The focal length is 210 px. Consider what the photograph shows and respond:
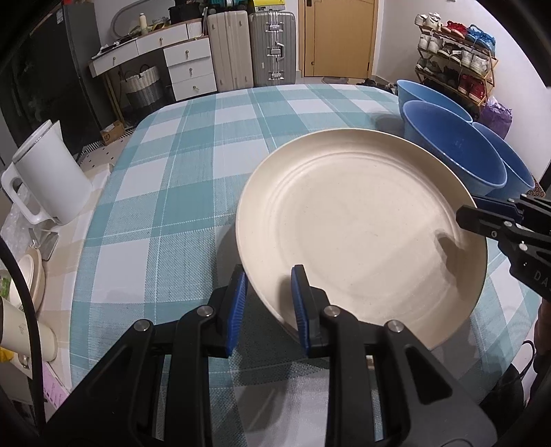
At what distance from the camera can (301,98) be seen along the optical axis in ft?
1.59

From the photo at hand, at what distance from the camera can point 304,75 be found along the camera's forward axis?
90.12 inches

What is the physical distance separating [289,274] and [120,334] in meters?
0.20

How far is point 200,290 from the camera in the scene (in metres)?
0.20

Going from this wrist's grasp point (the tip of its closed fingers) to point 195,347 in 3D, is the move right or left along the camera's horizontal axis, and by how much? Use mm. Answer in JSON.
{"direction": "left", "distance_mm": 24}

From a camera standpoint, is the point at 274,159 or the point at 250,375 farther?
the point at 274,159

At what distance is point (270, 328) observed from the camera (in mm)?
171

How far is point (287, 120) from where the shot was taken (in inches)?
15.87

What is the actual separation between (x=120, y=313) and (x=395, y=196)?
12.84 inches

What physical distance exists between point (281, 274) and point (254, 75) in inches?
81.39

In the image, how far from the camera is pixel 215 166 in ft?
1.04

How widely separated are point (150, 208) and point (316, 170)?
23.0 cm

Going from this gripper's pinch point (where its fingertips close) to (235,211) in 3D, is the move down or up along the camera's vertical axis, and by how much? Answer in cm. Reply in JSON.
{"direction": "up", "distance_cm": 3.9}

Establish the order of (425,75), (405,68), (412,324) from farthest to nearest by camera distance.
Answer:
(405,68)
(425,75)
(412,324)

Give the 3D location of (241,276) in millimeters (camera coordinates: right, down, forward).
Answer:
(-15, 32, 108)

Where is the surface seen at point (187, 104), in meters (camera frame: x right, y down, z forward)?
(-0.235, -0.315, 0.511)

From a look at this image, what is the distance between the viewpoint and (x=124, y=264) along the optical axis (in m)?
0.21

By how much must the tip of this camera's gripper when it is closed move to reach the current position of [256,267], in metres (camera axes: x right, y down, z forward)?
(-0.008, -0.001, 0.004)

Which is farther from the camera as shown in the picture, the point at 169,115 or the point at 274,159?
the point at 169,115

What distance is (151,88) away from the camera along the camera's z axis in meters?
1.49

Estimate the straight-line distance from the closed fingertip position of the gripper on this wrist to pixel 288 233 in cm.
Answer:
5.3

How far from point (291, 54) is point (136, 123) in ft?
5.59

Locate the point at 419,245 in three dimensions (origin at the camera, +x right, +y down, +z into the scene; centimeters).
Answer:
(14.1, 2.9, 16.2)

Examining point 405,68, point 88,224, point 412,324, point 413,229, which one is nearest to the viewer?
point 412,324

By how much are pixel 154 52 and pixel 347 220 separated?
224.4cm

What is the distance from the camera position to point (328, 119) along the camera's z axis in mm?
406

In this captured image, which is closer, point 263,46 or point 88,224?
point 88,224
